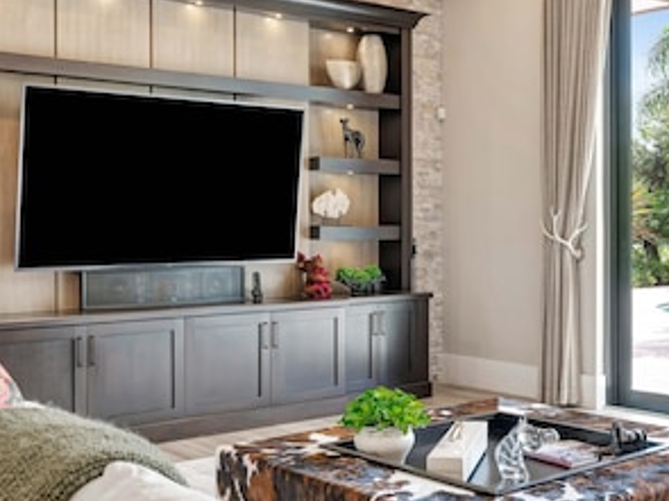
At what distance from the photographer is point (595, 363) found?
5802 millimetres

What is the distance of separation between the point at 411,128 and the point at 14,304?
9.00 feet

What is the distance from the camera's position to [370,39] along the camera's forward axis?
6541 millimetres

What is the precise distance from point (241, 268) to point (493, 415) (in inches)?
106

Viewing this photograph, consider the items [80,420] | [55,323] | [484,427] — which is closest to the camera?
[80,420]

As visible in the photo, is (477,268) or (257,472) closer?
(257,472)

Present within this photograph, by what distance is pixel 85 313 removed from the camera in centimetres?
539

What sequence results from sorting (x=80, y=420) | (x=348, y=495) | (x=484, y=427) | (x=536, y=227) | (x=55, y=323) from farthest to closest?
(x=536, y=227) > (x=55, y=323) > (x=484, y=427) > (x=348, y=495) > (x=80, y=420)

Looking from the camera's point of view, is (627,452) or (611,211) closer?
(627,452)

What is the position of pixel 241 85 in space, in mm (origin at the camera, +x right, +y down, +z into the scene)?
(-536, -981, 5904)

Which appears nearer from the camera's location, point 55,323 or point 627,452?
point 627,452

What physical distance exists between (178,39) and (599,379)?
323 cm

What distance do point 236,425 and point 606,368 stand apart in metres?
2.24

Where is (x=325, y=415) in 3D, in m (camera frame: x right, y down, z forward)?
(-0.04, 0.99, 5.94)

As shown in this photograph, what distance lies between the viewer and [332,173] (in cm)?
643

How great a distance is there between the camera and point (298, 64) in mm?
6332

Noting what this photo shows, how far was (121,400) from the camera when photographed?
208 inches

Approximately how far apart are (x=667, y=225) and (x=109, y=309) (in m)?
3.20

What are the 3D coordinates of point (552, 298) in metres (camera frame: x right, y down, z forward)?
(1.35, 0.30, 5.95)

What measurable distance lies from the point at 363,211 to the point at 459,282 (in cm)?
85

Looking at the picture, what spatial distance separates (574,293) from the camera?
586 centimetres

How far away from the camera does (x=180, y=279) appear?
229 inches

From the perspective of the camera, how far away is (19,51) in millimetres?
5387
